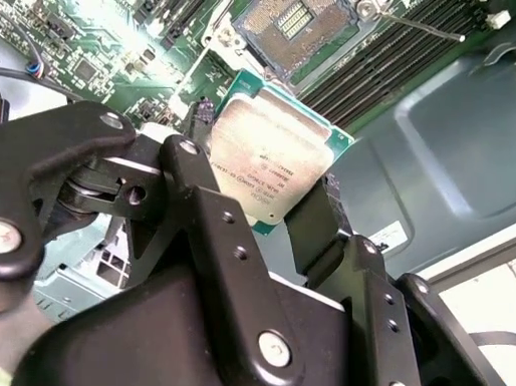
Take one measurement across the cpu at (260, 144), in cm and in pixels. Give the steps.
Actual span ≈ 4.5 cm
Endpoints: (221, 109), (310, 189)
Span in the image = √((310 − 221)² + (189 − 109)²) = 120 px
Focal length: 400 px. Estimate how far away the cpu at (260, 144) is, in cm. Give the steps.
Depth = focal length × actual span ÷ span in the image = 400 × 4.5 ÷ 120 = 15.0 cm
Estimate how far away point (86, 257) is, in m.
0.295
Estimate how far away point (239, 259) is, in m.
0.081
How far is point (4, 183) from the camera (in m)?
0.070
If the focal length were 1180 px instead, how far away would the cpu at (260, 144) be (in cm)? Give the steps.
Depth = focal length × actual span ÷ span in the image = 1180 × 4.5 ÷ 120 = 44.2 cm
